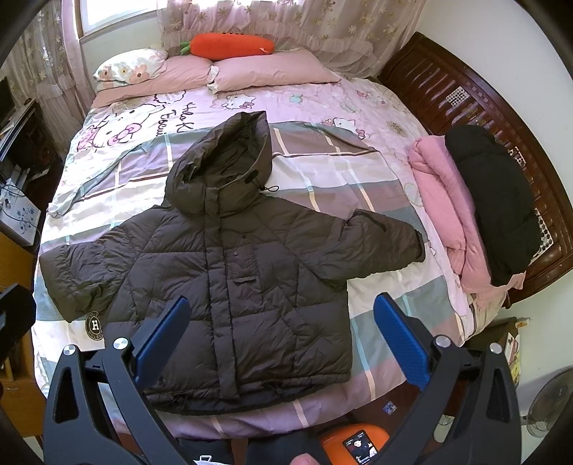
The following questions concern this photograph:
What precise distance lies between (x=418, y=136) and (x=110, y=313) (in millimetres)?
1522

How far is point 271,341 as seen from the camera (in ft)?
1.442

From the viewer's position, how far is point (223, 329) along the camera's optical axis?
44.0 cm

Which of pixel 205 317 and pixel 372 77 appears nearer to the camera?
pixel 205 317

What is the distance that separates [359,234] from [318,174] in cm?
26.8

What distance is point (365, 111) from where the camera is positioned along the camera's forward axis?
962mm

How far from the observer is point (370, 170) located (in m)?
0.765

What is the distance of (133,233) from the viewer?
19.11 inches

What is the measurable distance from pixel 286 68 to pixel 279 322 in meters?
1.142

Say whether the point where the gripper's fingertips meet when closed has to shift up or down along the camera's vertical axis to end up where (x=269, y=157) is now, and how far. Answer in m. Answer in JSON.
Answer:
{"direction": "up", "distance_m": 0.246}

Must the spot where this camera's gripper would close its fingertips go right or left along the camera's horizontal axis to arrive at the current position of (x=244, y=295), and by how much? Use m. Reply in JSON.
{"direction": "left", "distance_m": 0.092}

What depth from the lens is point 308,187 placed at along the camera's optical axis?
67.1cm

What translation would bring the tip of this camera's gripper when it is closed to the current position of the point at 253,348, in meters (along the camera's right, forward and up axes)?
(-0.065, 0.294, -0.208)

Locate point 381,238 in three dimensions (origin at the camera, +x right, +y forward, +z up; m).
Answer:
(0.271, 0.572, -0.011)

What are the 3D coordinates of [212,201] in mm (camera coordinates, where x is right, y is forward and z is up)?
(-177, 528, 81)

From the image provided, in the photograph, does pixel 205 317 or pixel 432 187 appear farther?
pixel 432 187

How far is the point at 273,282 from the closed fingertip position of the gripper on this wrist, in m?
0.395

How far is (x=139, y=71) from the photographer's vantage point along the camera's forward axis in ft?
2.140

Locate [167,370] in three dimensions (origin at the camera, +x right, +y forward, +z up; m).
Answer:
(-0.247, 0.355, -0.288)

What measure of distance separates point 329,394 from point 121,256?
2.045ft

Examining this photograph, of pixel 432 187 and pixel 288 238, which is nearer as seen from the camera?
pixel 288 238

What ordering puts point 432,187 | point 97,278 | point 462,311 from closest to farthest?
1. point 97,278
2. point 462,311
3. point 432,187

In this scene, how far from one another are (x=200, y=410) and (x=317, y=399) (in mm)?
273

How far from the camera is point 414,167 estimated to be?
816mm

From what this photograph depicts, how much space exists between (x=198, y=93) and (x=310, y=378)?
3.854 feet

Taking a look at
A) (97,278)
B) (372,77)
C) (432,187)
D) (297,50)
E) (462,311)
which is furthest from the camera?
(372,77)

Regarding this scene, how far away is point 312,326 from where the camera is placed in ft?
1.548
